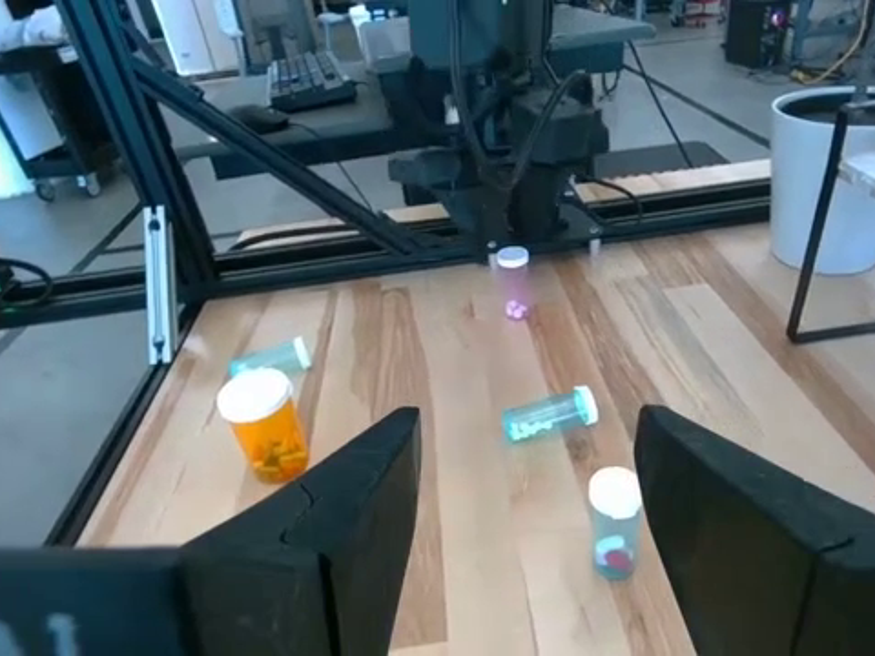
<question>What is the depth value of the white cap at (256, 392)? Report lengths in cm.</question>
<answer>37.6 centimetres</answer>
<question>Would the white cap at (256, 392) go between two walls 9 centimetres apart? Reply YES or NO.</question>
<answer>YES</answer>
